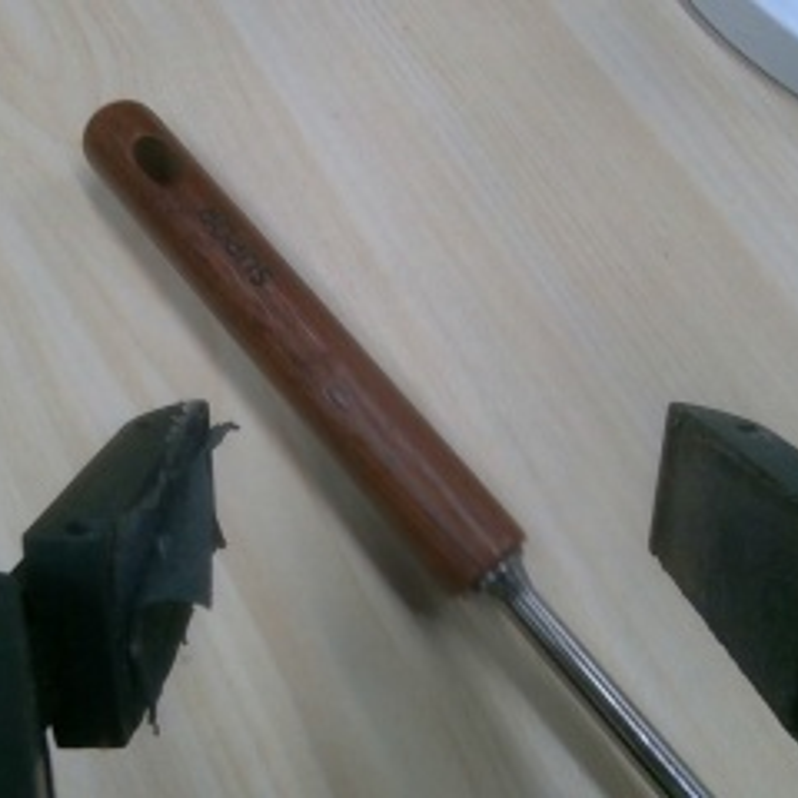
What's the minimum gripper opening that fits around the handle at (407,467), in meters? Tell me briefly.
Side to side, the width of the handle at (407,467) is about 0.016 m.

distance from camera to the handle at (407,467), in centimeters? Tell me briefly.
The range from the camera to the handle at (407,467) is 12.7 cm.

